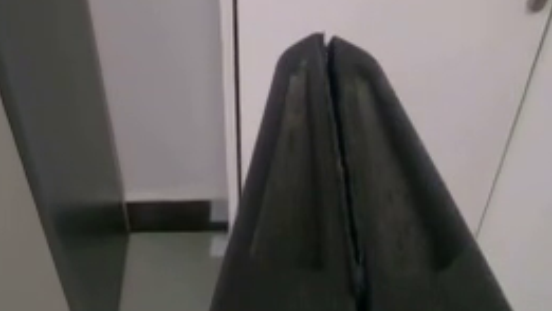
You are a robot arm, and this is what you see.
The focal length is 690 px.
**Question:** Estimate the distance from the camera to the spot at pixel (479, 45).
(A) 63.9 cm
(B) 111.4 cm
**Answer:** A

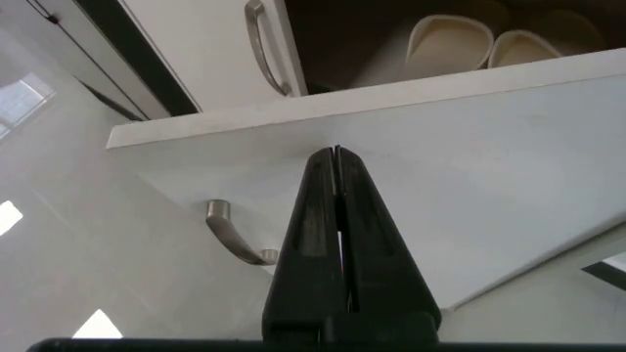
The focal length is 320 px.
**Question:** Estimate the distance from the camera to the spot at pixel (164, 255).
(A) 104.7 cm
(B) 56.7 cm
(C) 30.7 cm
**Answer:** A

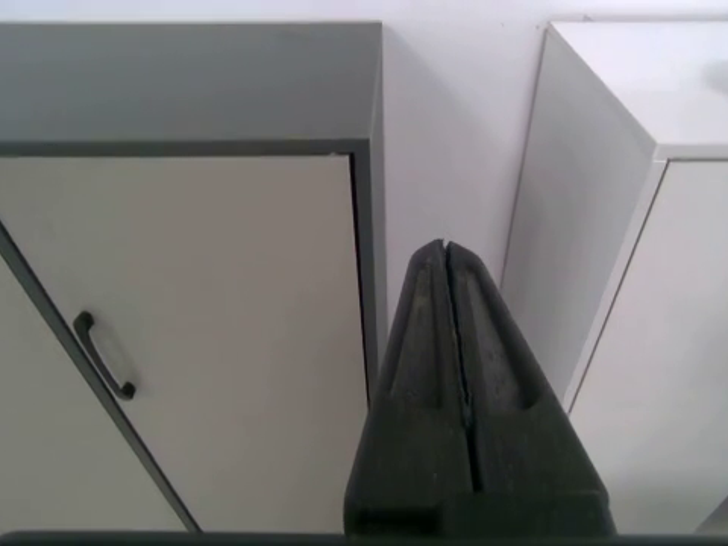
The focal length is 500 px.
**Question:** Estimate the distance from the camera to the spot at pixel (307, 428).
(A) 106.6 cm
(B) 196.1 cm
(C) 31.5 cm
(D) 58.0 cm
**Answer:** D

